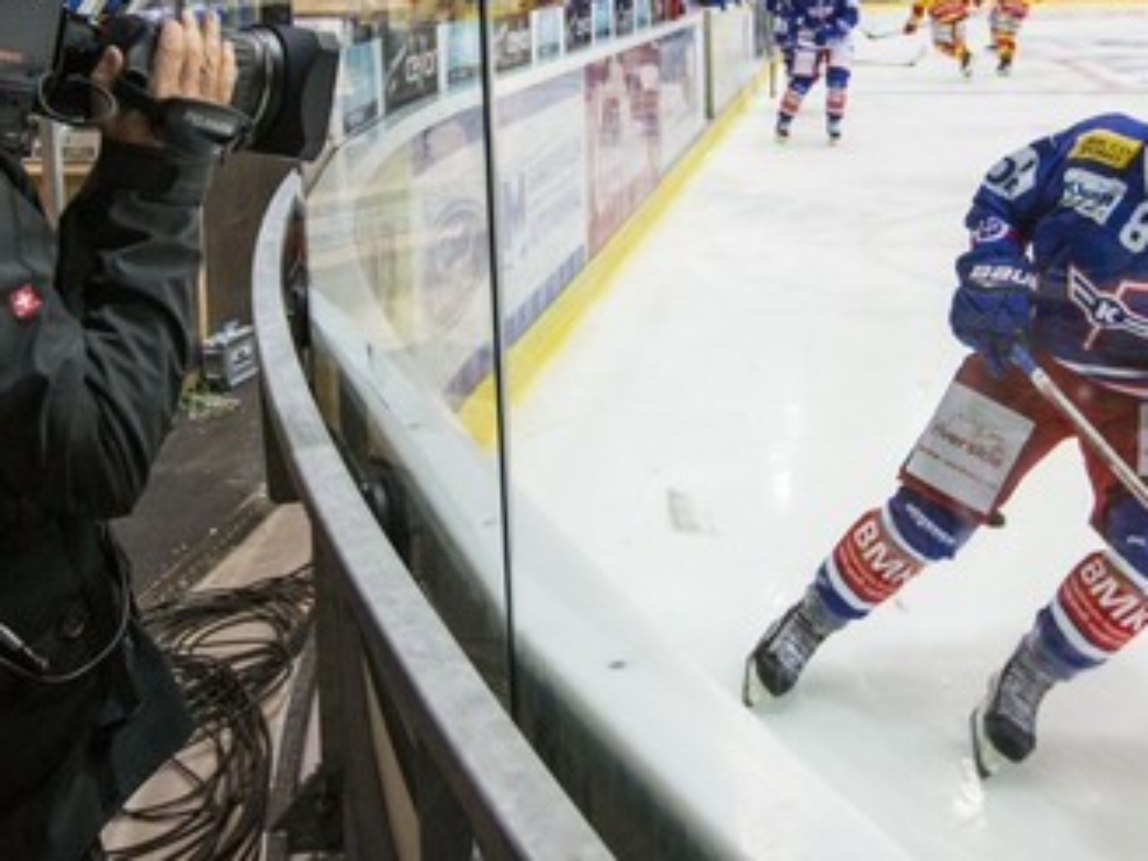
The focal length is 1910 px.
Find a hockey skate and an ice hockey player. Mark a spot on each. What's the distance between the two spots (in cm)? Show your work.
Hockey skate: at (1013, 712), depth ≈ 420.3 cm
Ice hockey player: at (1128, 344), depth ≈ 434.4 cm
Difference in the image plane ≈ 86.1 cm
Depth difference = 434.4 - 420.3 = 14.1 cm
Total distance = √(difference in the image plane² + depth difference²) = √(86.1² + 14.1²) = 87.2 cm
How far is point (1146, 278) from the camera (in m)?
4.238
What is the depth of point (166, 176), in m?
2.686
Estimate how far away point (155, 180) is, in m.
2.685
